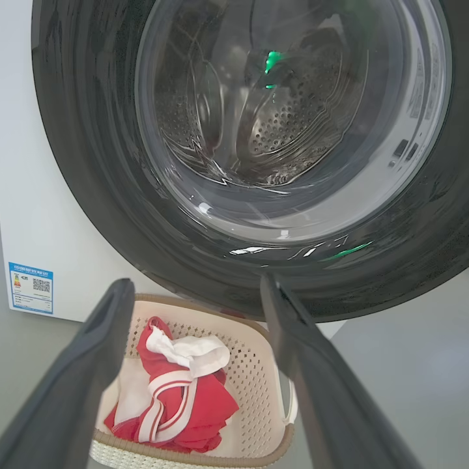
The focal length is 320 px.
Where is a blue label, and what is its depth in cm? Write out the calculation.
Position in the image: (32, 287)
Edges: (10, 289), (52, 288)
Size in pixels = √((52 - 10)² + (289 - 288)²) = 42 px
Physical size ≈ 6.9 cm
Depth = focal length · physical size / size in pixels = 320 · 6.9 / 42 = 52.6 cm
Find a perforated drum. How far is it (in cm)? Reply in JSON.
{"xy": [286, 123], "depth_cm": 38.2}
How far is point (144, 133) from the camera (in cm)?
35.9
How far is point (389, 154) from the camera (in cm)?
38.9
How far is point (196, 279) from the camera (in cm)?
38.9
